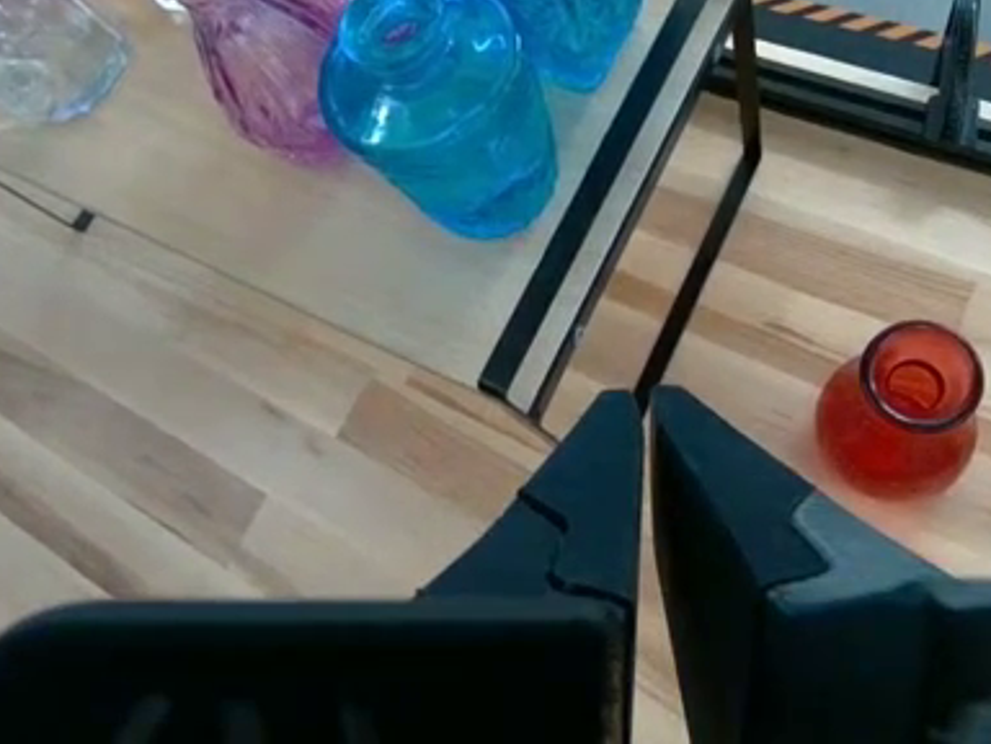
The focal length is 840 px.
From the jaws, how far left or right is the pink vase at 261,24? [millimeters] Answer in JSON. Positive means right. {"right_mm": -117}
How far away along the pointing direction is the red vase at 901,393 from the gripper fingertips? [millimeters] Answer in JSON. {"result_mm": 193}
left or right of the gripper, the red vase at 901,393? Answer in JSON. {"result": "right"}
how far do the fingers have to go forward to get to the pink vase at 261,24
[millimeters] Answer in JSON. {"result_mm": 212}
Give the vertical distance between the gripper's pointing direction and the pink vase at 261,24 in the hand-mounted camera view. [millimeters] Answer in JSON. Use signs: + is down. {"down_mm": -37}
